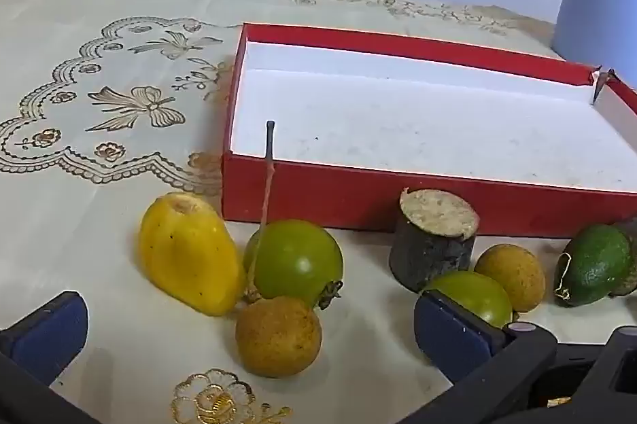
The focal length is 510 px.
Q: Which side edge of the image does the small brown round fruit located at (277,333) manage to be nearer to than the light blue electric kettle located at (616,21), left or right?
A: left
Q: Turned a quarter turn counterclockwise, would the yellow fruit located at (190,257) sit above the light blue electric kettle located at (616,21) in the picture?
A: no
